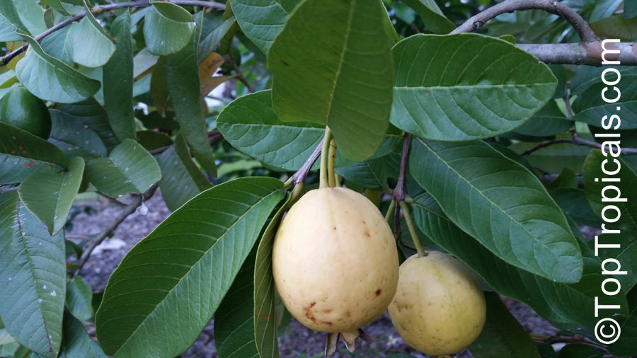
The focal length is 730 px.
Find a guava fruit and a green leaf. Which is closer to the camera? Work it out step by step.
Guava fruit: at (335, 261), depth ≈ 32.6 cm
Green leaf: at (521, 281), depth ≈ 43.0 cm
Comparison: 32.6 < 43.0
Answer: guava fruit
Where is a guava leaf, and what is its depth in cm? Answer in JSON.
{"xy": [498, 205], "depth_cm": 38.4}
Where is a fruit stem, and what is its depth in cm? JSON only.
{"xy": [325, 159], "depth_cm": 35.8}
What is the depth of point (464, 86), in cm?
35.2
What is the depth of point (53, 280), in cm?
43.7
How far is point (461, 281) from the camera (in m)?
0.403
